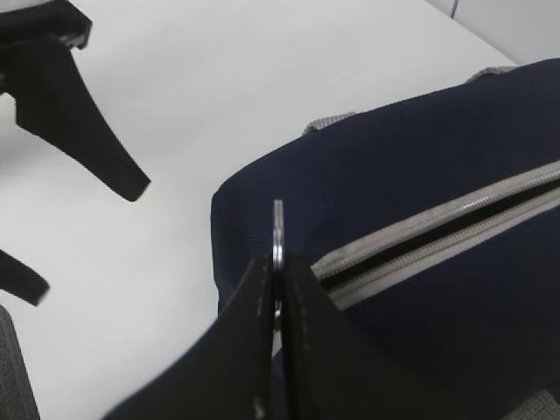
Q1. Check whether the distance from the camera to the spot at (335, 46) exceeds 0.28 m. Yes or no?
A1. yes

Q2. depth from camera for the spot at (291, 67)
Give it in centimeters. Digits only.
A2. 54.5

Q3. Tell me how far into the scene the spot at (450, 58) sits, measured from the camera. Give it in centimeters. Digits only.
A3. 52.3

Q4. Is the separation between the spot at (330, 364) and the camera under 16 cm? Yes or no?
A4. yes

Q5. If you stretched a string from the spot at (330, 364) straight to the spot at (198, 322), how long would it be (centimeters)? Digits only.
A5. 34.3

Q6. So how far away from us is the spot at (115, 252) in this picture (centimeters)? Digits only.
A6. 43.6

